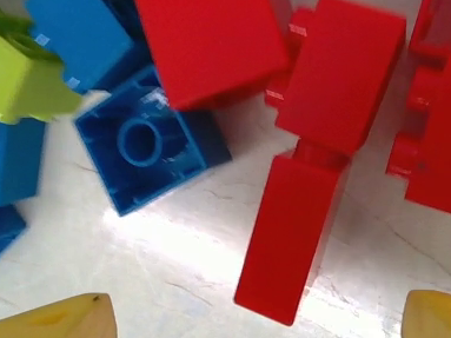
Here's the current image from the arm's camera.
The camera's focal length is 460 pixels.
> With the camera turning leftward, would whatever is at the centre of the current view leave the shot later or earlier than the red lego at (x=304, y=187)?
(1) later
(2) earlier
(1) later
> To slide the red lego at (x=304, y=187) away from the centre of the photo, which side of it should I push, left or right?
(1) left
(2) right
(1) left
